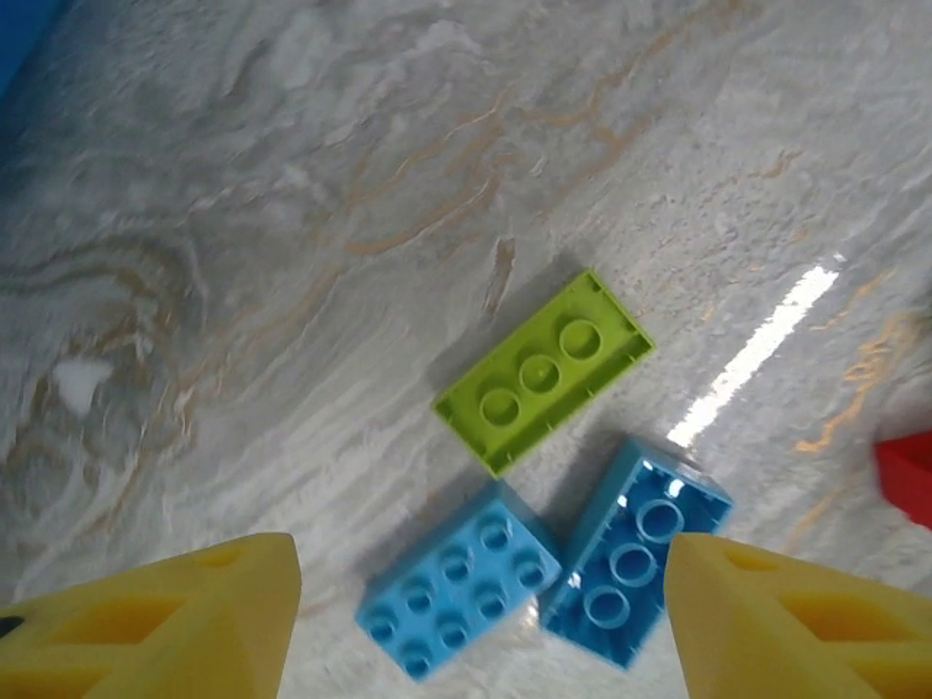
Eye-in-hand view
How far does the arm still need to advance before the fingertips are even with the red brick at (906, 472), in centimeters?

7

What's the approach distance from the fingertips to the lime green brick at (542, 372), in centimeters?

9

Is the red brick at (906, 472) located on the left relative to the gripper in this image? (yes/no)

No.

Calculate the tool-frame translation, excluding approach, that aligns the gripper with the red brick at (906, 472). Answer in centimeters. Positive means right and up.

(+13, -3)

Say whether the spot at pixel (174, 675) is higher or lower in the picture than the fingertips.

Lower.

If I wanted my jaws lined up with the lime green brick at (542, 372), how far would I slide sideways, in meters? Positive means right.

+0.02

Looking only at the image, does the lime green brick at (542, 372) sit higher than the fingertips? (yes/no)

Yes.

